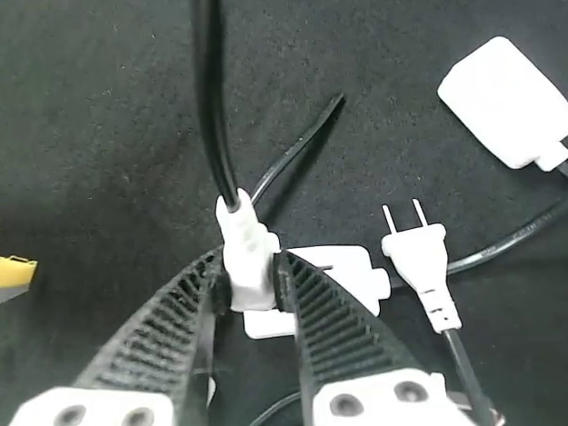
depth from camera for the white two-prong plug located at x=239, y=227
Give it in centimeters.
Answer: around 11.8 cm
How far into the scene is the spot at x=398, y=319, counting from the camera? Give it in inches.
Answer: around 6.2 in
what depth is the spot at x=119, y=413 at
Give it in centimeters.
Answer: around 7.2 cm
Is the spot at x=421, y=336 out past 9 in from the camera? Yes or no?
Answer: no
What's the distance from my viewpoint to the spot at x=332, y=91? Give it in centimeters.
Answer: around 19.3 cm
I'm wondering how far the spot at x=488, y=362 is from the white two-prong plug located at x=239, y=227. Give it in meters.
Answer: around 0.107 m
